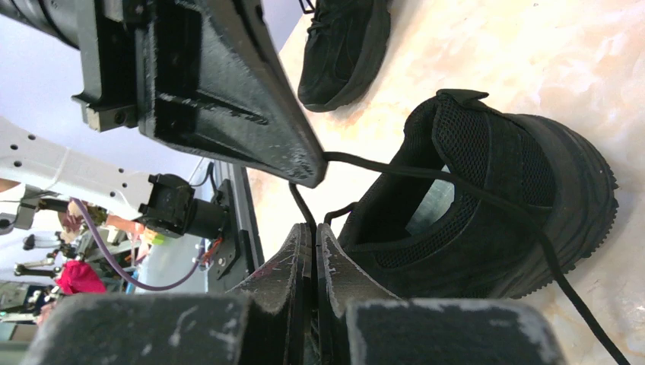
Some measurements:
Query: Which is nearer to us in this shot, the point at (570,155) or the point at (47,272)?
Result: The nearer one is the point at (570,155).
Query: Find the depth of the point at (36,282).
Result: Approximately 290.5 cm.
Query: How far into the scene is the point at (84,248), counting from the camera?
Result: Its depth is about 281.9 cm.
